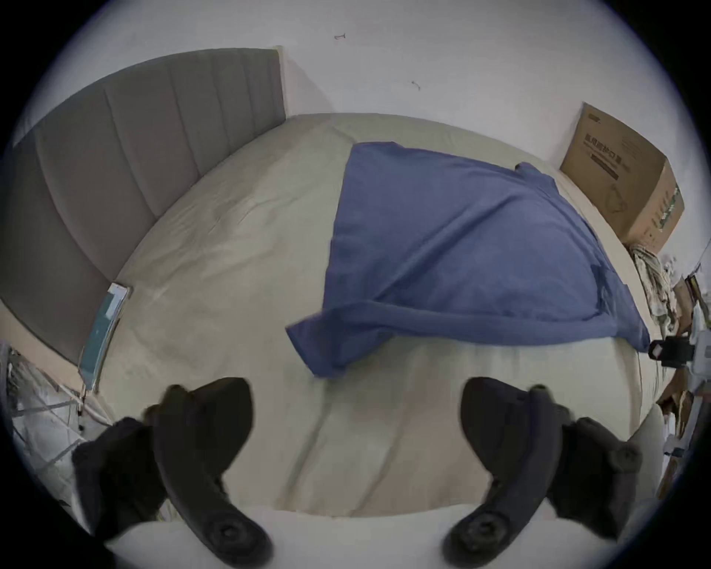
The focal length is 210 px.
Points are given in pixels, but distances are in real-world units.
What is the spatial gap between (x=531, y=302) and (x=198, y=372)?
0.341 metres

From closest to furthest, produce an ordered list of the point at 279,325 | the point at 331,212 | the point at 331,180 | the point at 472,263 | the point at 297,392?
the point at 297,392 → the point at 279,325 → the point at 472,263 → the point at 331,212 → the point at 331,180

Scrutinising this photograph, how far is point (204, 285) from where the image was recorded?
194 millimetres

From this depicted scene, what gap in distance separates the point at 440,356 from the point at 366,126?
2.277 feet

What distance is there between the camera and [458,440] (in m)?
0.121

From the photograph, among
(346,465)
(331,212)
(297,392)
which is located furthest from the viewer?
(331,212)

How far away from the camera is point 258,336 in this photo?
165mm

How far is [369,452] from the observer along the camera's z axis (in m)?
0.115

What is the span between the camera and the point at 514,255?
0.223 meters

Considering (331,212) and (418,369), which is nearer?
(418,369)

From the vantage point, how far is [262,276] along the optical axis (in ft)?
0.667

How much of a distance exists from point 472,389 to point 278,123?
99.3 centimetres

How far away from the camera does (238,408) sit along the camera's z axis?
2.79 inches

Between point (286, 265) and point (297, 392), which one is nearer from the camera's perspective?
point (297, 392)

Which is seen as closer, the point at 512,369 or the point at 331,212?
the point at 512,369

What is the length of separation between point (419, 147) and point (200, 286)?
1.794 ft

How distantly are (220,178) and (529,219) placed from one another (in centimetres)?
61.1

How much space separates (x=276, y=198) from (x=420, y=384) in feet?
1.007

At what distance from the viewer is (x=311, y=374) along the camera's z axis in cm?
14.8

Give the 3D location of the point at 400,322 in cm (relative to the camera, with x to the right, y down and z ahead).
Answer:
(3.3, 2.7, 15.2)

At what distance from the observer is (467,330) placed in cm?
15.3

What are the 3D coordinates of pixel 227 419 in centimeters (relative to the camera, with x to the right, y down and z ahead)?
(-5.0, 5.2, 6.1)

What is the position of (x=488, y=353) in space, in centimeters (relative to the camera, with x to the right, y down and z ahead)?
(12.0, 6.1, 15.9)
